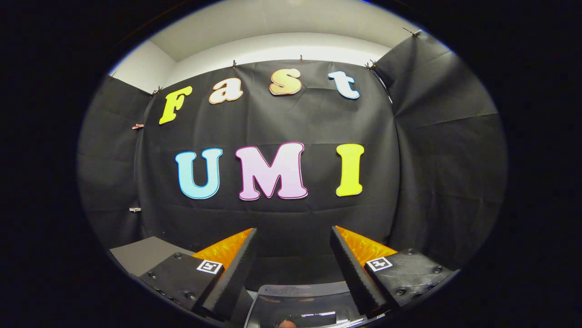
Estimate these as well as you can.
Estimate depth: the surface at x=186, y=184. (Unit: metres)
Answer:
Looks like 0.706 m.
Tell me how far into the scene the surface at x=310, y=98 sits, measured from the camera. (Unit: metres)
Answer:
That's 0.765 m.
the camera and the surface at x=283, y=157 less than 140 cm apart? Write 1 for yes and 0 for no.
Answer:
1
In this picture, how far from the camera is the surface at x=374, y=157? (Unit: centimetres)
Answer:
76.0 cm or so.
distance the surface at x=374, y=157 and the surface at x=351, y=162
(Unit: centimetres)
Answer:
Around 15.9 cm, point to point.
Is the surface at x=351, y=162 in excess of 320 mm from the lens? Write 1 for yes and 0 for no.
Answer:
1
